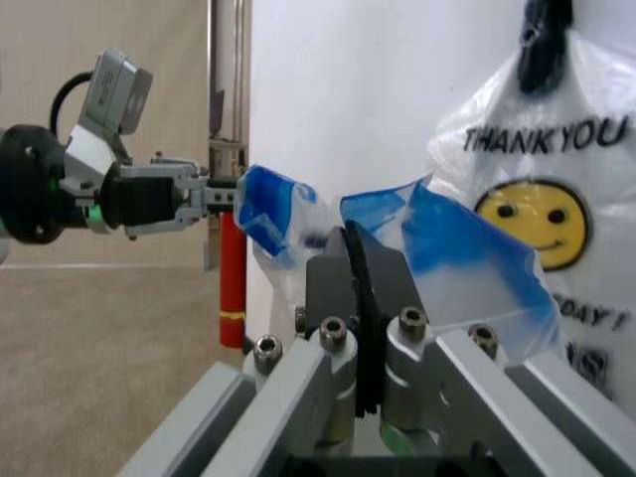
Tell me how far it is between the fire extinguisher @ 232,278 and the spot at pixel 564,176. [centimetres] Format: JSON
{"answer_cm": 92.0}

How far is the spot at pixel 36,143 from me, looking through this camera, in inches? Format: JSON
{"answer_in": 9.1}

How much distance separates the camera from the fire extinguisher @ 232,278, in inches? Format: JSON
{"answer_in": 42.4}

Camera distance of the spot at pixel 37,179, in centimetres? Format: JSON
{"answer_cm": 22.7}

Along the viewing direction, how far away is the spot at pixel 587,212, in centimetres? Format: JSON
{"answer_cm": 35.5}

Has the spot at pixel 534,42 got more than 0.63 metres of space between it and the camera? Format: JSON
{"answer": false}

